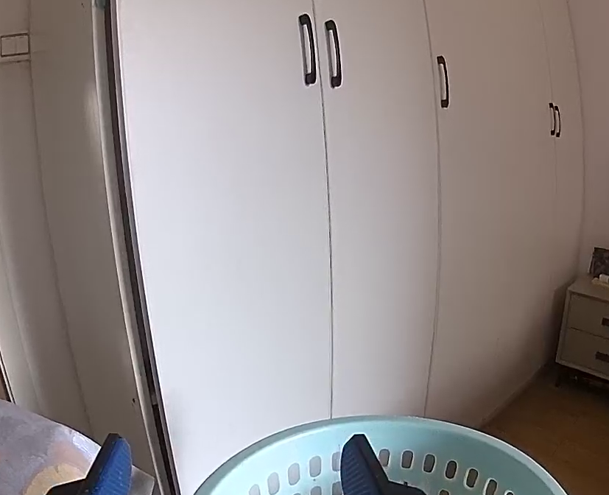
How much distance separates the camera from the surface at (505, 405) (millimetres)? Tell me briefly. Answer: Roughly 1522mm.
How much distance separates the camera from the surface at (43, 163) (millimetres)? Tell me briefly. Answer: Roughly 911mm.
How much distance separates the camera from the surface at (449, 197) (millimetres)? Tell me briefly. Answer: Roughly 1020mm.
